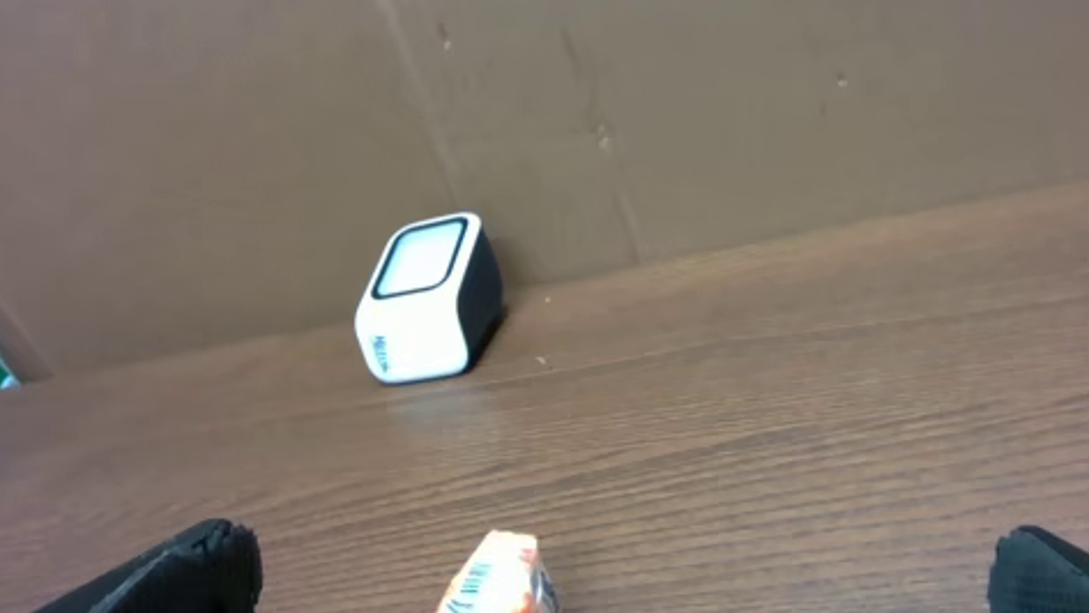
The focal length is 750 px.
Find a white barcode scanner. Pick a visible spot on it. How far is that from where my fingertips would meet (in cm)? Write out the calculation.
Where the fingertips would meet: pixel (636, 562), depth ≈ 9.5 cm
White barcode scanner: pixel (427, 316), depth ≈ 55.5 cm
Forward = object depth - fingertip depth = 55.5 - 9.5 = 46.0 cm
Right of the fingertips ≈ -15.6 cm
Down from the fingertips ≈ -1.3 cm
Straight-line distance = √(forward² + right² + down²) = √(46.0² + (-15.6)² + (-1.3)²) = 48.6 cm
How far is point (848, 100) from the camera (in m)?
0.57
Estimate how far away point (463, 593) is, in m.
0.29
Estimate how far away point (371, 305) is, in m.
0.57
